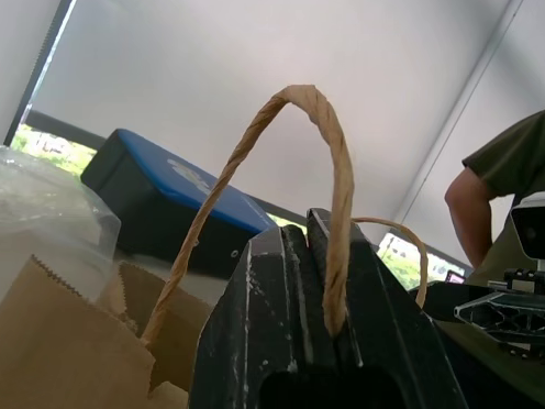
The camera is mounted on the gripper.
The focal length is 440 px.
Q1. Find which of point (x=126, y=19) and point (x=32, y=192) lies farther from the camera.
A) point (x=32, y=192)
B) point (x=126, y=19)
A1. B

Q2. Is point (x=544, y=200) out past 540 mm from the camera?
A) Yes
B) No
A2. B

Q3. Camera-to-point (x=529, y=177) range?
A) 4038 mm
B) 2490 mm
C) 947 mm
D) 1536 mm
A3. C

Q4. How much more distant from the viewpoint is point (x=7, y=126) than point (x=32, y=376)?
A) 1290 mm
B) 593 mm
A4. B

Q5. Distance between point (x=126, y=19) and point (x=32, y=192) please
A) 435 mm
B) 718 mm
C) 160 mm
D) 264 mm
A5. A

